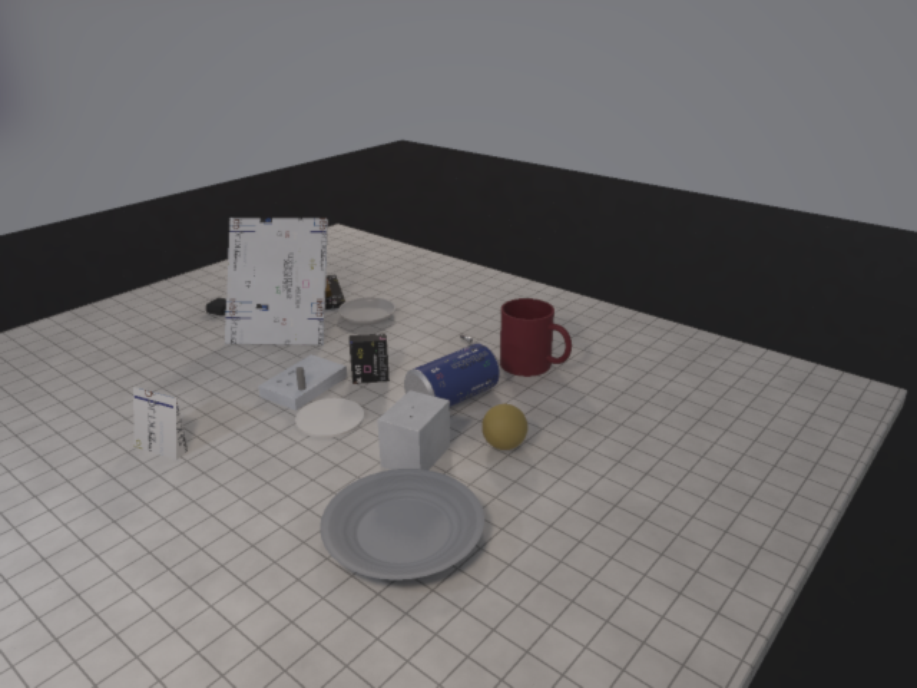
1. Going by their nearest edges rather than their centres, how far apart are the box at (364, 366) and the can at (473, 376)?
approx. 2.5 inches
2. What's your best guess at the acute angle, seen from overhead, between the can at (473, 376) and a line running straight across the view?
approx. 40 deg
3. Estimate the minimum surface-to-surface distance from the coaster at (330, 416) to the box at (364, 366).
approx. 1.8 inches
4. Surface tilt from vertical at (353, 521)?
approx. 67 deg
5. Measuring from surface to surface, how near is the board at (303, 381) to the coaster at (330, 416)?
approx. 0.3 inches
